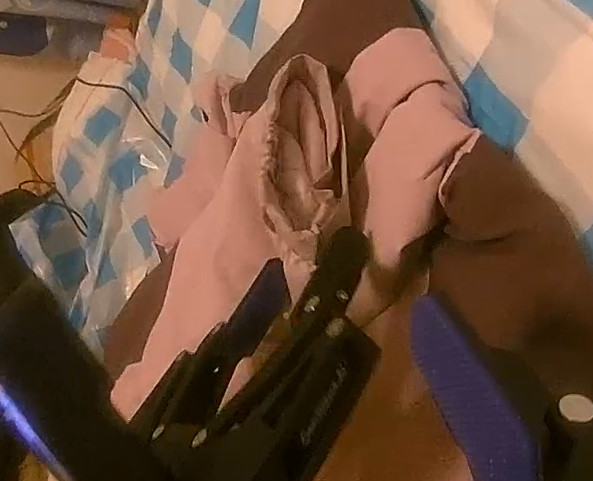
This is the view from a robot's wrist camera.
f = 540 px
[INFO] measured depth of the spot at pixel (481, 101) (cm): 24.7
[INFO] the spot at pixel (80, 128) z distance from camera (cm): 74.4
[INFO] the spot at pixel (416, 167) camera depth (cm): 22.5
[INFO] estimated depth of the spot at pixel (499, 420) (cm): 8.5
